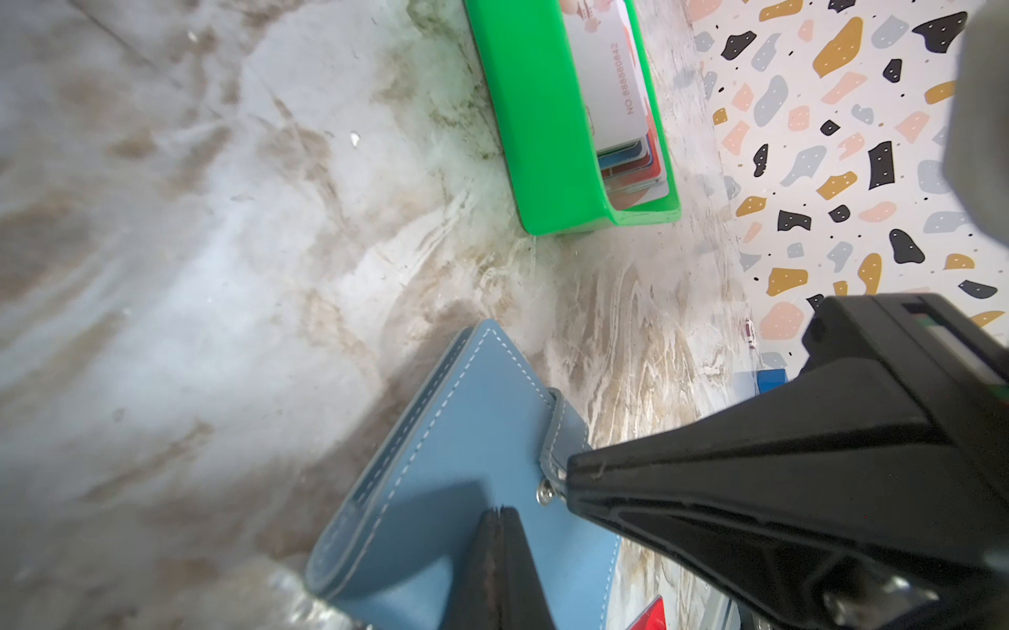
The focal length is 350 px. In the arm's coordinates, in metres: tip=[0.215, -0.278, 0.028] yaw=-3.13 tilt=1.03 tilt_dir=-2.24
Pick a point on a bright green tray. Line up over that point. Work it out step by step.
Bright green tray: pixel (523, 108)
Going straight down, the gripper lands at: (459, 517)
Gap right in the image ≈ 0.010 m
Gap up in the image ≈ 0.132 m
Image right, in the arm's axes = (cos(yaw), sin(yaw)) = (cos(-3.13), sin(-3.13)) = (-1.000, -0.012)
Image up, in the arm's axes = (-sin(yaw), cos(yaw)) = (0.012, -1.000)
Move = gap right · image right + gap up · image up = 0.010 · (-1.000, -0.012) + 0.132 · (0.012, -1.000) = (-0.008, -0.132) m
New position = tip + move = (0.215, -0.278) + (-0.008, -0.132) = (0.207, -0.410) m
Distance to move = √((-0.008)² + (-0.132)²) = 0.132 m
Lined up before moving (within 0.02 m)? 0.132 ≥ 0.02, so no
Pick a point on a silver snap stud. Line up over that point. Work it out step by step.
Silver snap stud: pixel (544, 493)
Going straight down, the gripper lands at: (459, 517)
Gap right in the image ≈ 0.014 m
Gap up in the image ≈ 0.006 m
Image right, in the arm's axes = (cos(yaw), sin(yaw)) = (cos(-3.13), sin(-3.13)) = (-1.000, -0.012)
Image up, in the arm's axes = (-sin(yaw), cos(yaw)) = (0.012, -1.000)
Move = gap right · image right + gap up · image up = 0.014 · (-1.000, -0.012) + 0.006 · (0.012, -1.000) = (-0.014, -0.006) m
New position = tip + move = (0.215, -0.278) + (-0.014, -0.006) = (0.201, -0.284) m
Distance to move = √((-0.014)² + (-0.006)²) = 0.015 m
Lined up before moving (within 0.02 m)? 0.015 < 0.02, so yes
